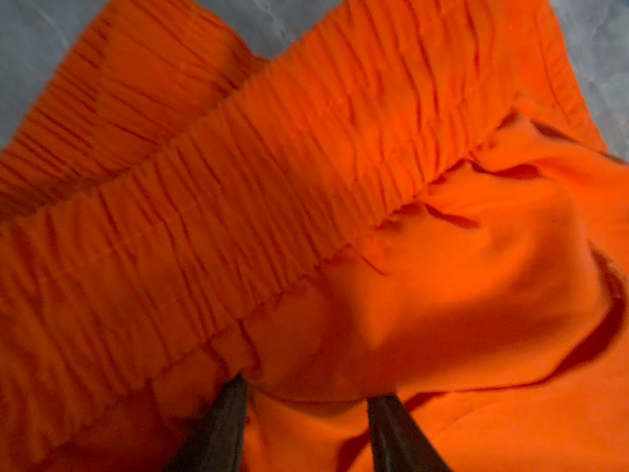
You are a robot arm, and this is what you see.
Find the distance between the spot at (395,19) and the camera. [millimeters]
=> 73
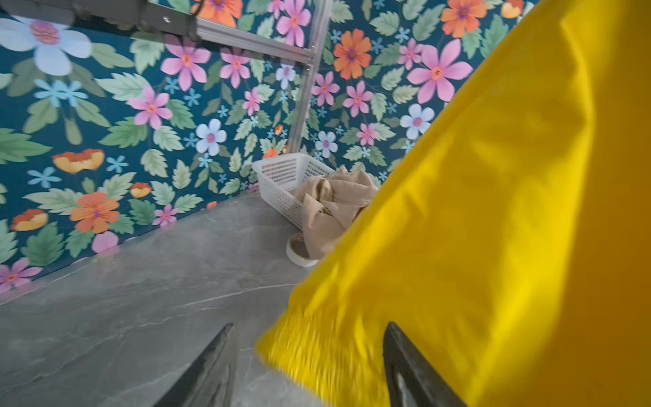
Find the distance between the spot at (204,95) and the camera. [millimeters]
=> 509
